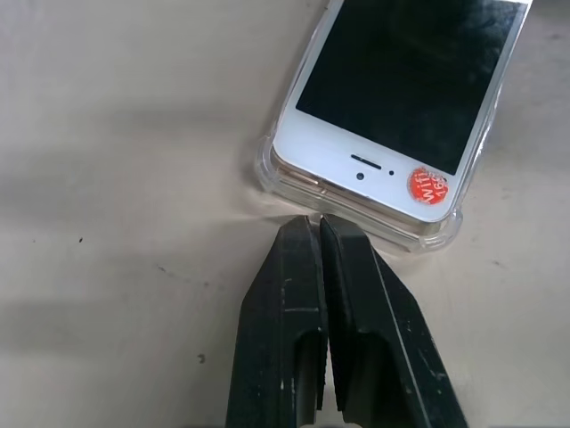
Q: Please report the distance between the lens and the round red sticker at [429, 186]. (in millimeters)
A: 99 mm
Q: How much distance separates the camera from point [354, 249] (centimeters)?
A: 8.0 cm
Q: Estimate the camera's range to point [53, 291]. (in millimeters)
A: 96 mm
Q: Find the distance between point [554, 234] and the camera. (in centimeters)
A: 10.4 cm
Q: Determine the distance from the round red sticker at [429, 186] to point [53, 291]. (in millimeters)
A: 109 mm
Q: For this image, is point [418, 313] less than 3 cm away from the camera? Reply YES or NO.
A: NO
